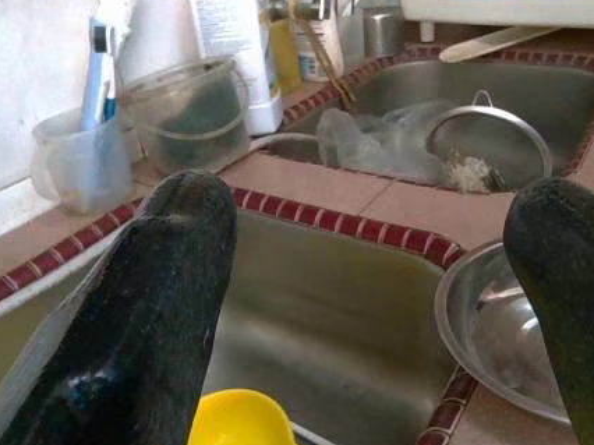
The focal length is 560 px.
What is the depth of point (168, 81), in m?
0.58
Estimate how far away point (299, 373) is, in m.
0.51
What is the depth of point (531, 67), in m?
0.79
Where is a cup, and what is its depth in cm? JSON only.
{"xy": [80, 168], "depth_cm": 48.0}
